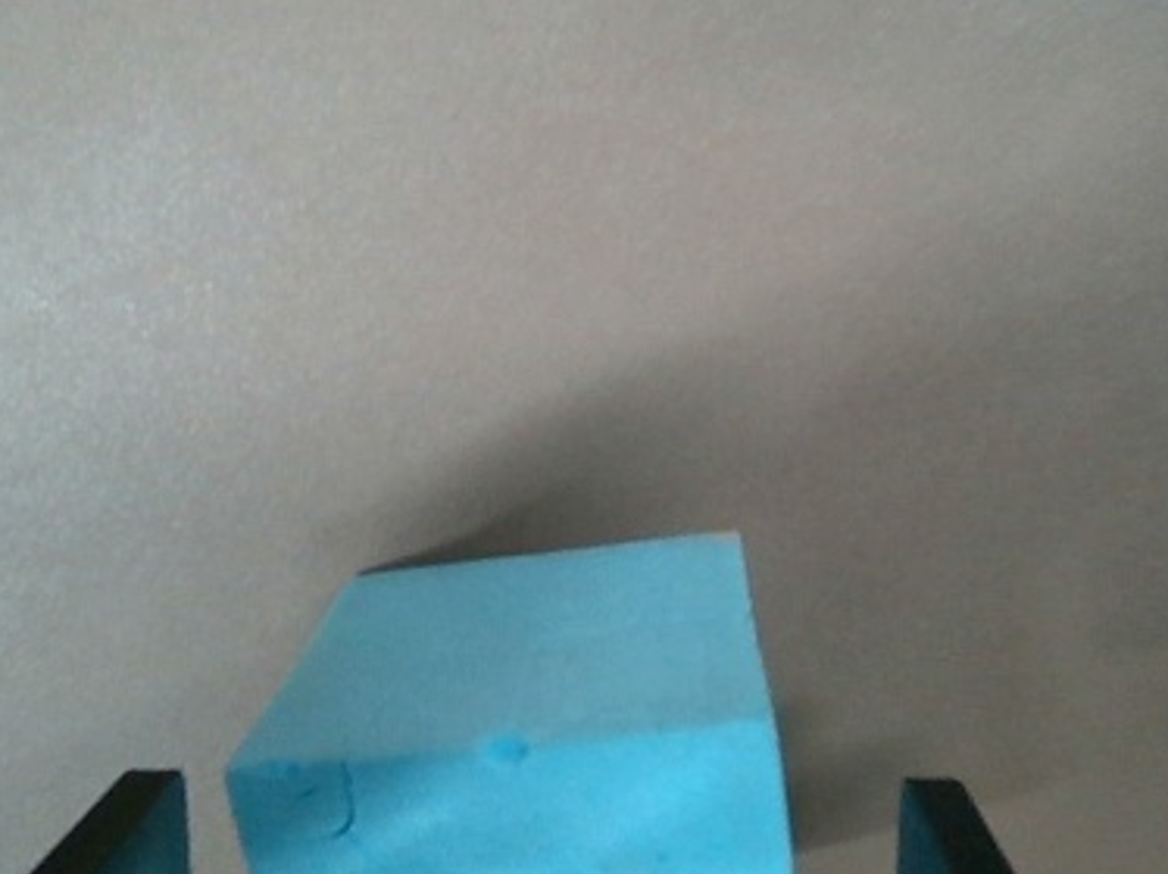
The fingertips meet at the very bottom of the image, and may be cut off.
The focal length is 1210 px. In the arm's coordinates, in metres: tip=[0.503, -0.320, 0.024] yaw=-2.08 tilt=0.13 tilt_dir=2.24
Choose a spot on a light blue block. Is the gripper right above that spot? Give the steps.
Light blue block: at (510, 797)
Going straight down, the gripper lands at: (545, 839)
Gap right in the picture ~ 0.000 m
Gap up in the picture ~ 0.026 m
Picture right, in the arm's axes = (cos(yaw), sin(yaw)) = (cos(-2.08), sin(-2.08)) = (-0.487, -0.873)
Picture up, in the arm's axes = (-sin(yaw), cos(yaw)) = (0.873, -0.487)
Move = gap right * picture right + gap up * picture up = 0.000 * (-0.487, -0.873) + 0.026 * (0.873, -0.487) = (0.023, -0.013) m
Target = tip + move = (0.503, -0.320) + (0.023, -0.013) = (0.526, -0.333) m
Length of the move = sqrt(0.023**2 + (-0.013)**2) = 0.026 m
Lined up (within 0.02 m)? 0.026 >= 0.02, so no
